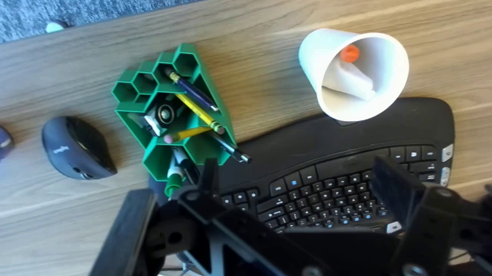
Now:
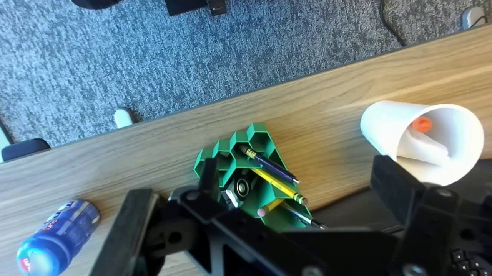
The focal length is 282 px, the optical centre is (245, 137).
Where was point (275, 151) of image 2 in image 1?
[200, 76]
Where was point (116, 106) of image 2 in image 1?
[48, 18]
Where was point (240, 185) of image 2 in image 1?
[164, 112]
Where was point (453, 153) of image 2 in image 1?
[378, 87]
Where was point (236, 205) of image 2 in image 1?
[158, 133]
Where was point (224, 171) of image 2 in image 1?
[148, 96]
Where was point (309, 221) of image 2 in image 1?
[233, 150]
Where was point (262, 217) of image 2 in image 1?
[184, 145]
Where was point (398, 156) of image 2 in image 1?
[323, 87]
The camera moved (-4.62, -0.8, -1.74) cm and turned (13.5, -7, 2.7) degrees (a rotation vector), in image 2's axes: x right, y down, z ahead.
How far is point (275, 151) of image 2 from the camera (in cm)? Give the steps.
Same point in image 1: (200, 76)
Lens distortion: small
With the camera's turn undone = (200, 76) rotated by (-13.5, 7, -2.7) degrees = (234, 145)
Shift in x = 234 − 275 = -41 px
Pixels from centre = 234 − 245 = -11 px
Depth = (focal length × move right − pixels from centre × move ahead) / shift = (282 × (-4.62) − (-11) × (-1.74)) / (-41) = (-1302.84 − 19.14) / (-41) = -1321.98 / (-41) = 32.2 cm
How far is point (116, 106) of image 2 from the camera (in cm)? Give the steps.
Same point in image 1: (48, 18)
Lens distortion: small
With the camera's turn undone = (48, 18) rotated by (-13.5, 7, -2.7) degrees = (102, 103)
Shift in x = 102 − 116 = -14 px
Pixels from centre = 102 − 245 = -143 px
Depth = (focal length × move right − pixels from centre × move ahead) / shift = (282 × (-4.62) − (-143) × (-1.74)) / (-14) = (-1302.84 − 248.82) / (-14) = -1551.66 / (-14) = 110.8 cm
